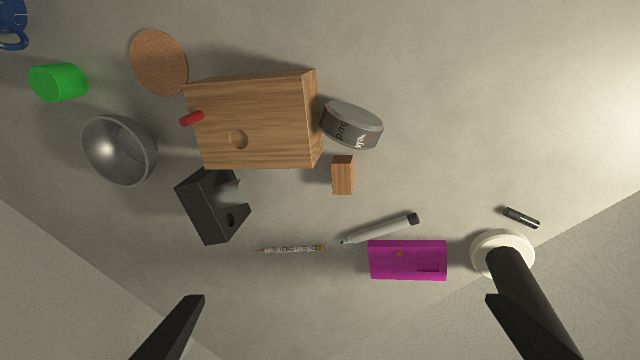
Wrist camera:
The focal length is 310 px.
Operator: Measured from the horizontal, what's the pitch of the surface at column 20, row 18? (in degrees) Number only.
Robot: 86
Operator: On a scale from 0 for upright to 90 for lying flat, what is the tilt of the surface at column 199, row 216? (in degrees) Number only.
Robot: 90
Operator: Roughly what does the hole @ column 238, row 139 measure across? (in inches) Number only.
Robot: 1
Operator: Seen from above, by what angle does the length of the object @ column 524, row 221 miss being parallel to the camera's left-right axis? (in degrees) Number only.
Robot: 22
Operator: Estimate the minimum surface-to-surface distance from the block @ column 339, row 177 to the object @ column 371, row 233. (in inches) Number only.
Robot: 3
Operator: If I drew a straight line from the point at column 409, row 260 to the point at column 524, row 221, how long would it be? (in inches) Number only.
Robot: 7
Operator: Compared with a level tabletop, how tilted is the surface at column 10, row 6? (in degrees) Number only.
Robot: 86
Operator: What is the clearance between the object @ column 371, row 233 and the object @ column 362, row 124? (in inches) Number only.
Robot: 6
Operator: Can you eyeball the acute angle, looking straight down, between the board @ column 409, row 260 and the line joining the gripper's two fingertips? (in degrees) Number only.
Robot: 9
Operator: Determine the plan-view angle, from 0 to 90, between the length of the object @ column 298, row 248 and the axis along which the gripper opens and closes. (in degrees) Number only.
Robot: 12
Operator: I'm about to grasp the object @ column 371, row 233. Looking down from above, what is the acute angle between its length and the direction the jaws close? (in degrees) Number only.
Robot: 29
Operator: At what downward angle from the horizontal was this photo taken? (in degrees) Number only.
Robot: 62
